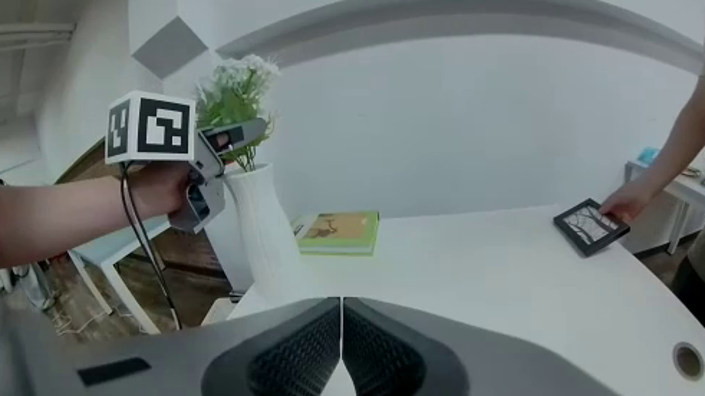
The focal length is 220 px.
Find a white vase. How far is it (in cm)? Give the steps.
Pixel: (272, 253)
Edges: (243, 241), (290, 227)
Span in the image = √((290 − 243)² + (241 − 227)²) = 49 px
Physical span ≈ 7.8 cm
Depth = focal length × physical span / span in the image = 220 × 7.8 / 49 = 35.0 cm
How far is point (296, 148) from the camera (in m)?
1.044
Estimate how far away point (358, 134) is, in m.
0.953
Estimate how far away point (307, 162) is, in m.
1.058
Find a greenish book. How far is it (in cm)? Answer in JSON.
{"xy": [345, 233], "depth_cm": 50.9}
